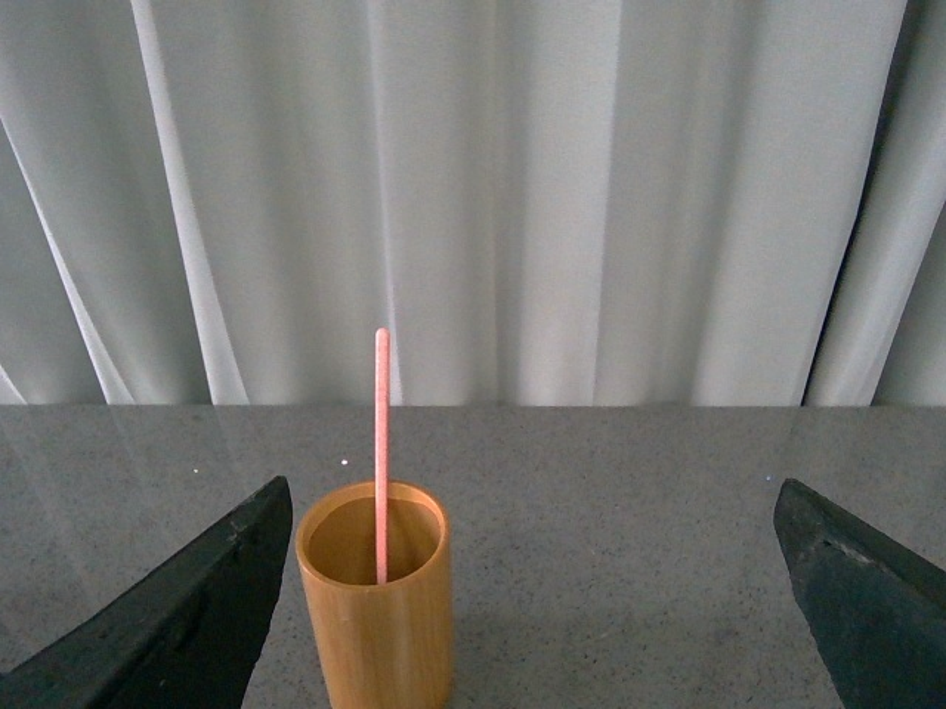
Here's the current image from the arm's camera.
Input: How should the jaws travel relative to themselves to get to the bamboo holder near (374, 600)?
Output: Left by 56 mm, then down by 169 mm, then forward by 109 mm
Input: How distant is the pink chopstick near (379, 443) from the gripper fingertips?
Output: 243 mm
